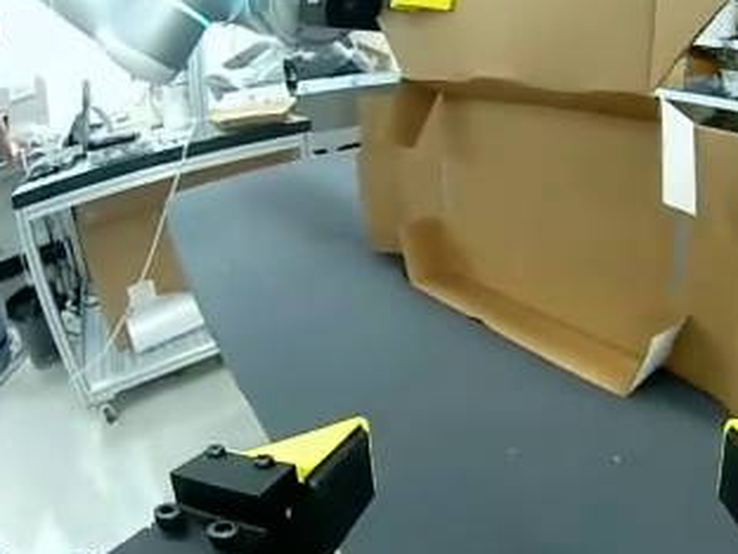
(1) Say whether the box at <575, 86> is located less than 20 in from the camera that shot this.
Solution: Yes.
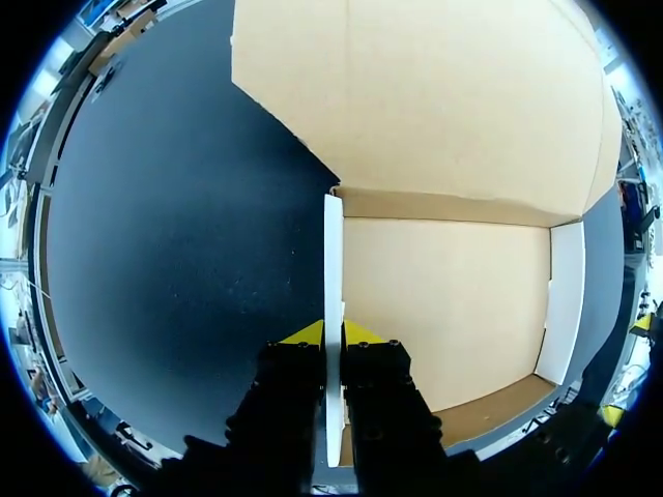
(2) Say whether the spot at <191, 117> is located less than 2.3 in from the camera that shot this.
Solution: No.
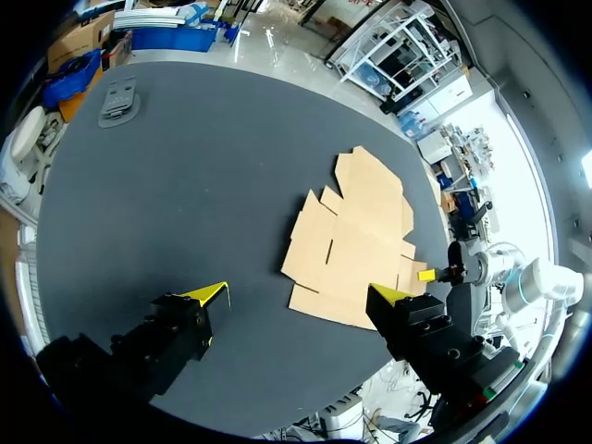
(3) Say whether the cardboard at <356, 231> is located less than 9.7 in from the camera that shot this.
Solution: No.
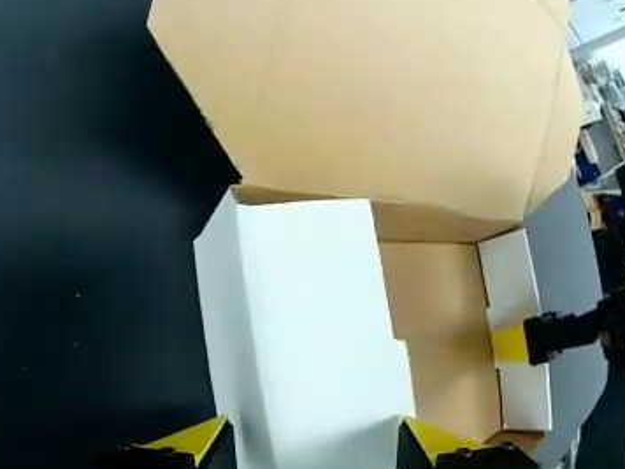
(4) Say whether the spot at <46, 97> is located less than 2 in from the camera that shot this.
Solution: No.
